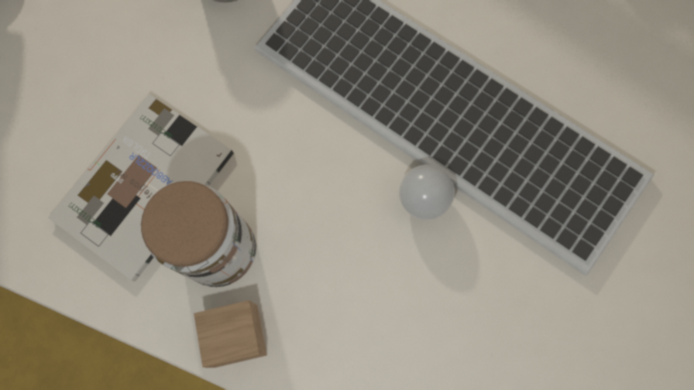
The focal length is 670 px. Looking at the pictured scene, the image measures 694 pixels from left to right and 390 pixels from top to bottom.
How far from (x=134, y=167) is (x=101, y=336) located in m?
0.897

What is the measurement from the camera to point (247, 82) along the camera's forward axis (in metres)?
0.756

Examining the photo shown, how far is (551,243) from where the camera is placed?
67.9 centimetres

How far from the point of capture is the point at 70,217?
71.4cm

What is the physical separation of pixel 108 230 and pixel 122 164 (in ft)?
0.241

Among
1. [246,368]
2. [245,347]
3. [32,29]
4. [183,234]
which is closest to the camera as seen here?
[183,234]

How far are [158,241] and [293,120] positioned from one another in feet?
0.764

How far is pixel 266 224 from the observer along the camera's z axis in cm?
71.2

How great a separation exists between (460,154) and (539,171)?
3.28 inches

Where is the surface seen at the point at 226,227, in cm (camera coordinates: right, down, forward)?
(-10.5, 2.8, 58.0)

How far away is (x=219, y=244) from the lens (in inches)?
22.63

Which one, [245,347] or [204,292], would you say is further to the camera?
[204,292]

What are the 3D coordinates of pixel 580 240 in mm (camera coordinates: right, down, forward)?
(236, 46, 676)

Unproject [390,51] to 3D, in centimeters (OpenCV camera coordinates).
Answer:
(4.9, -16.0, 74.3)

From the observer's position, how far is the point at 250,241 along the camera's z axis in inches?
26.40

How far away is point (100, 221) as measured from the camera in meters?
0.711

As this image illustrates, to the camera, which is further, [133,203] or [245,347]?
[133,203]

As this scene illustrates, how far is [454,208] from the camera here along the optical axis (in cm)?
70.8

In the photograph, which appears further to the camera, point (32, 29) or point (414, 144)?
point (32, 29)

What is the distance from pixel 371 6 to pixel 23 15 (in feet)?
1.355

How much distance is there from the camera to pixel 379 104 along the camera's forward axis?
72.4 cm

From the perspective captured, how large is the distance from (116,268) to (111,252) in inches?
0.69

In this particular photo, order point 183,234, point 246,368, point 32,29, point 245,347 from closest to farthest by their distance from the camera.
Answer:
point 183,234, point 245,347, point 246,368, point 32,29
